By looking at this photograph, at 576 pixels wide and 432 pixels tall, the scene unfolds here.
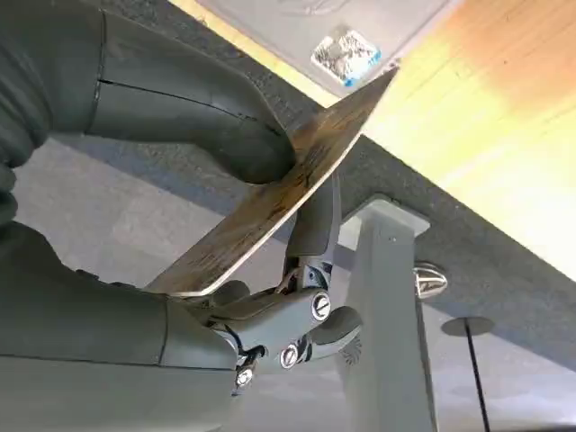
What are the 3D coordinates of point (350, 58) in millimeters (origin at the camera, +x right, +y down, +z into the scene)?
(28, -70, 173)

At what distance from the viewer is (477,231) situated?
5.096 ft

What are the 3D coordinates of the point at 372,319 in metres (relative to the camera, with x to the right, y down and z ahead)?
(0.273, 0.338, 1.267)

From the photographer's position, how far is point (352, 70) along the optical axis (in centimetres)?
17.8

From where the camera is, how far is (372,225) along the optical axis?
1429 millimetres

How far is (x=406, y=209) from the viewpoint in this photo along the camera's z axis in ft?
4.67

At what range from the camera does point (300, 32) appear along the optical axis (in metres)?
0.16

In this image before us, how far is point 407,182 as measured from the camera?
1.35 m

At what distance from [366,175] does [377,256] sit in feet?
0.93

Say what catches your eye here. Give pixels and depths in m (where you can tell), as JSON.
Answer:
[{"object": "sensor", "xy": [345, 57], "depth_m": 0.173}, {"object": "card", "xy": [277, 202]}]

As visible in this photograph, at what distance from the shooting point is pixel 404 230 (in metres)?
1.49

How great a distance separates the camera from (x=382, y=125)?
0.23 metres
